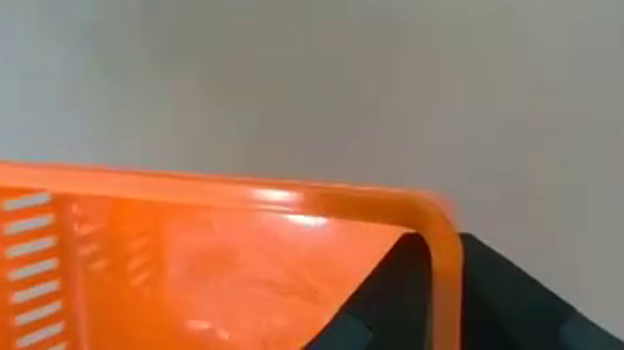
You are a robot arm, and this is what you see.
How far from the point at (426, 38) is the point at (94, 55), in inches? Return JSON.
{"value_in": 6.2}

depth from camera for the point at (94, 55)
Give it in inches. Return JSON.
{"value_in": 11.8}

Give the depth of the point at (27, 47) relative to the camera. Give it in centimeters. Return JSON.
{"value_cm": 30.8}

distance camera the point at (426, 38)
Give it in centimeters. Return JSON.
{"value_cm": 25.7}

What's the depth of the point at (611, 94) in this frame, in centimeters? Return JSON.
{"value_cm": 22.2}

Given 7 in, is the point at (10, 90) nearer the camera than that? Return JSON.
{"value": false}

